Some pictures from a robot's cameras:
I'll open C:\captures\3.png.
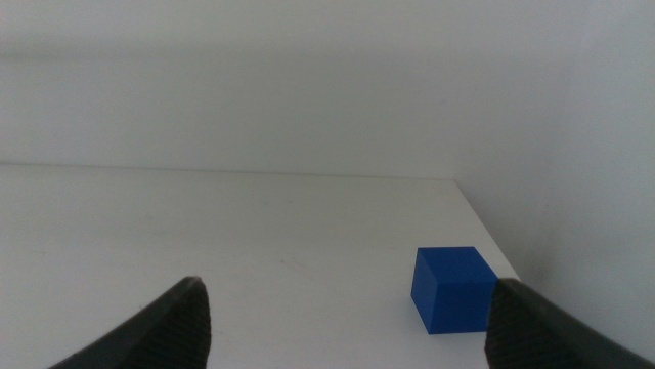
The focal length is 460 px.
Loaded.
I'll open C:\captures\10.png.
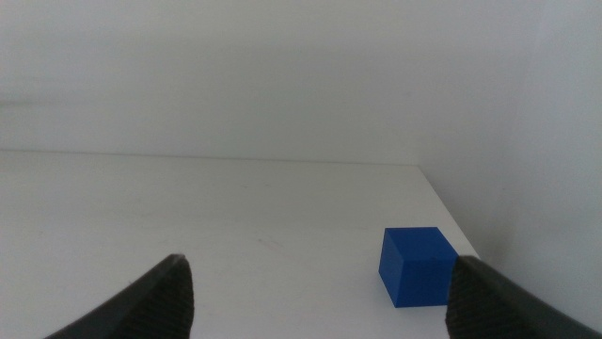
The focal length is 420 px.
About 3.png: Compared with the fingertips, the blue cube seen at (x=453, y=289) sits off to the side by 8.9 cm to the right.
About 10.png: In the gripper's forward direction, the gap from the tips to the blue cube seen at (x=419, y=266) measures 20.5 cm.
